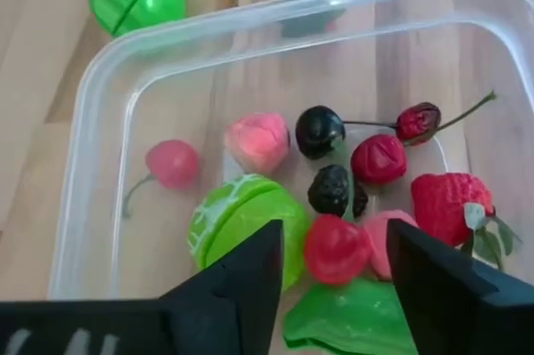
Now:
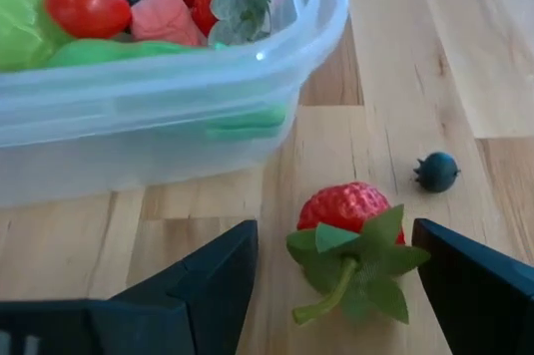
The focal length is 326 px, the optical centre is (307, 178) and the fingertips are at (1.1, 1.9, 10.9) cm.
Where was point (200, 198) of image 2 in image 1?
out of view
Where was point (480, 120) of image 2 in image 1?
out of view
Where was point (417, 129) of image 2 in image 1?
out of view
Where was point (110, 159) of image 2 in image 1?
out of view
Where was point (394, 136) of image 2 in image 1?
out of view
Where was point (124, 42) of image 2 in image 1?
[373, 281]
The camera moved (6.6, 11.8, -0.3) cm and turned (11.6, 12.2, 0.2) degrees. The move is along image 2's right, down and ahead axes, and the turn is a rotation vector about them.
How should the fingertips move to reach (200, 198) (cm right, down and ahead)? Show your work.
Same point in image 1: out of view, so can't triangulate
Depth by eye ≈ 12.0 cm
Right of the camera = (x − centre x) × depth ÷ focal length = (200 − 307) × 12.0 ÷ 326 = -3.9 cm
Down from the camera = (y − centre y) × depth ÷ focal length = (198 − 178) × 12.0 ÷ 326 = 0.7 cm
From the fingertips = (right, down, depth) − fingertips = (-3.9, 0.7, 12.0) − (1.1, 1.9, 10.9) = (-5.0, -1.2, 1.1) cm
Would closing now pinch that exact spot? no
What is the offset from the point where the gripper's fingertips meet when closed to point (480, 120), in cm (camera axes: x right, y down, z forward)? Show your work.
Same point in image 1: out of view, so can't triangulate
Depth by eye ≈ 13.9 cm
Right of the camera = (x − centre x) × depth ÷ focal length = (480 − 307) × 13.9 ÷ 326 = 7.4 cm
Down from the camera = (y − centre y) × depth ÷ focal length = (120 − 178) × 13.9 ÷ 326 = -2.5 cm
From the fingertips = (right, down, depth) − fingertips = (7.4, -2.5, 13.9) − (1.1, 1.9, 10.9) = (6.3, -4.4, 3.0) cm
Would closing now pinch that exact spot? no
